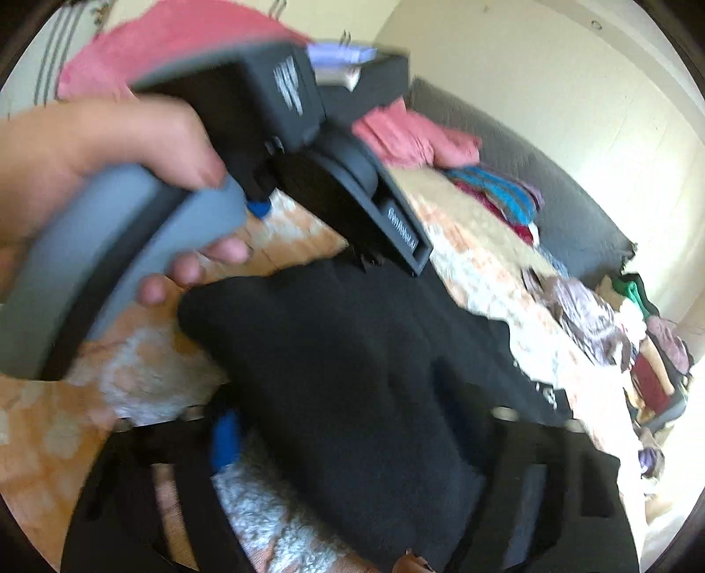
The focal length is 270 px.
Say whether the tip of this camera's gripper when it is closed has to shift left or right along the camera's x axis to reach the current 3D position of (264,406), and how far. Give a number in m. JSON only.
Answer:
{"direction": "left", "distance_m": 0.034}

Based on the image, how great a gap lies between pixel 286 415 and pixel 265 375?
0.02 m

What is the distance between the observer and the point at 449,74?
1.62 m

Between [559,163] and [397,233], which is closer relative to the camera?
[397,233]

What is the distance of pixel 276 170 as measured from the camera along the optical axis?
3.53 inches

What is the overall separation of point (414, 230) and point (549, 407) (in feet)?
0.77

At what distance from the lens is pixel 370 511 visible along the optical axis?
0.236ft

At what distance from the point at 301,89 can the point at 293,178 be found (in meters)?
0.04

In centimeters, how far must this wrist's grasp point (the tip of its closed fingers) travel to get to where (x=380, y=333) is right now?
2.6

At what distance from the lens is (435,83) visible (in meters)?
1.71

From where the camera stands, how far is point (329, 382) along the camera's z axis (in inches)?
4.24

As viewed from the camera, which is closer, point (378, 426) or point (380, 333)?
point (378, 426)

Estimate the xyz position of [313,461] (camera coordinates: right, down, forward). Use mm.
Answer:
(-13, 60, 81)

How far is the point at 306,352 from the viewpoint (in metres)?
0.11

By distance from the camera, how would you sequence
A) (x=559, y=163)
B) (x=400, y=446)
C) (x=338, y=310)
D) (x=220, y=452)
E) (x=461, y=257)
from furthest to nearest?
(x=559, y=163) > (x=461, y=257) > (x=338, y=310) > (x=400, y=446) > (x=220, y=452)

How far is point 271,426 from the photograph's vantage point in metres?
0.09

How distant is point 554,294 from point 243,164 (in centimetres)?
72.0

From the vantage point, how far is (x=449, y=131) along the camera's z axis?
4.904 feet

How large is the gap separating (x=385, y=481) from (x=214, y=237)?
0.387 ft

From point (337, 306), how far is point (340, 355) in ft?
0.10

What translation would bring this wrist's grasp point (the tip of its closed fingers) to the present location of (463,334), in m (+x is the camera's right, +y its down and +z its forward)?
(0.090, 0.000, 0.073)

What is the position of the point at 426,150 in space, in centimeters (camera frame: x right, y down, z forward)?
(36.8, -67.8, 115.7)

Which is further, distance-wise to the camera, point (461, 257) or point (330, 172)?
point (461, 257)

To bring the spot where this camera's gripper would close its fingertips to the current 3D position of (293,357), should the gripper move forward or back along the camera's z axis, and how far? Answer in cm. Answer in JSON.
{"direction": "back", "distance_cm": 2.1}

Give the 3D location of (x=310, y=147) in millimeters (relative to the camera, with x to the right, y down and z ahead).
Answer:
(-12, -44, 74)

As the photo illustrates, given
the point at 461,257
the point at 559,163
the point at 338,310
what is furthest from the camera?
the point at 559,163

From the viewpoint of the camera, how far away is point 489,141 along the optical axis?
5.062 ft
